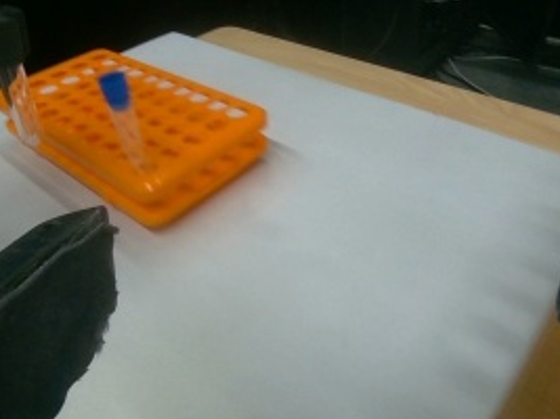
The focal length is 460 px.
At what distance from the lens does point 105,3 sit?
3.776ft

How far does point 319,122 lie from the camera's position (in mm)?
424

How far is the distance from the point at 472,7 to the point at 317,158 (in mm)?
1826

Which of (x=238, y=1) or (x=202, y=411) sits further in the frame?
(x=238, y=1)

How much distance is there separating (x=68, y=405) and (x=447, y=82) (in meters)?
1.773

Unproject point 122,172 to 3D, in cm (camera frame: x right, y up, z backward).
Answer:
(-10.5, 2.5, -30.6)

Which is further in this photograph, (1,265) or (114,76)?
(114,76)

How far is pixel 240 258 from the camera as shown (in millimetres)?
305

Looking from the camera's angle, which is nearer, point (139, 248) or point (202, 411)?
point (202, 411)

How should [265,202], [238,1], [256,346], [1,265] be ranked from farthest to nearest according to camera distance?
1. [238,1]
2. [265,202]
3. [256,346]
4. [1,265]

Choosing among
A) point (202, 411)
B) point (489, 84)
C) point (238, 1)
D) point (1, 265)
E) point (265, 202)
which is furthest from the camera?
point (489, 84)

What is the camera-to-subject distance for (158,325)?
0.271m

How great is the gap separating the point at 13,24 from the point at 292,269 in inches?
7.95

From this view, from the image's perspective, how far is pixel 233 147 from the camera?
0.340m

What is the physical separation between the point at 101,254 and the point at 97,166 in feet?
0.857

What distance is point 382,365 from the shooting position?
240mm

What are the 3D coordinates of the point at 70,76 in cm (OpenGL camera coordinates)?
(-20.1, 12.8, -43.6)

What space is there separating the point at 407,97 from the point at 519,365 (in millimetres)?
324

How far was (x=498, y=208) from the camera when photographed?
0.320 meters

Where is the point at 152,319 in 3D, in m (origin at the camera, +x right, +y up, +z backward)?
(-0.076, -0.066, -0.274)

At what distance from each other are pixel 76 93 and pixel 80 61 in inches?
2.96

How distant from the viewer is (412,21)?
1.505 metres

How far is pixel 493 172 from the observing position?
13.72 inches
